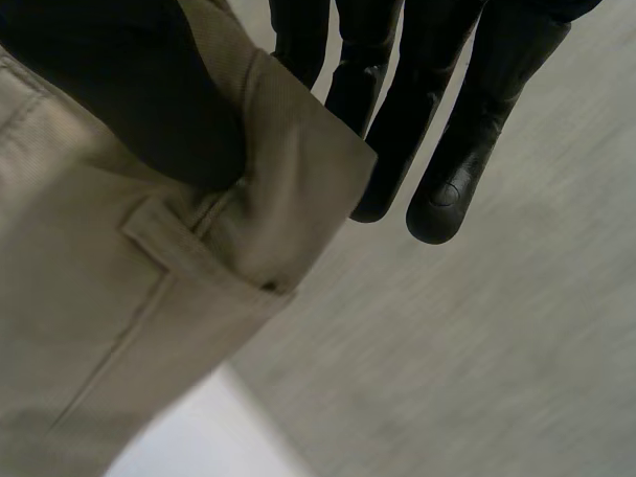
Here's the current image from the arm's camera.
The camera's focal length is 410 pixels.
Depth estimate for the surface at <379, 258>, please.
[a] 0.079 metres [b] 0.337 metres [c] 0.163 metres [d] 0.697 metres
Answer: d
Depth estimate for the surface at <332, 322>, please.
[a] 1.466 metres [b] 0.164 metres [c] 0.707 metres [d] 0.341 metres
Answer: c
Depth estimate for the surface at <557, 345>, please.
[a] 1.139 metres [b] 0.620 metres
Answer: b
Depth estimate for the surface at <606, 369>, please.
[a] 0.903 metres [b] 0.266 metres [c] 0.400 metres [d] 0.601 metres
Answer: d
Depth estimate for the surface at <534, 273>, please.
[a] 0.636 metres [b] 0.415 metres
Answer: a
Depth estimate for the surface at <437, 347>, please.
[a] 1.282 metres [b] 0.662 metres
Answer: b
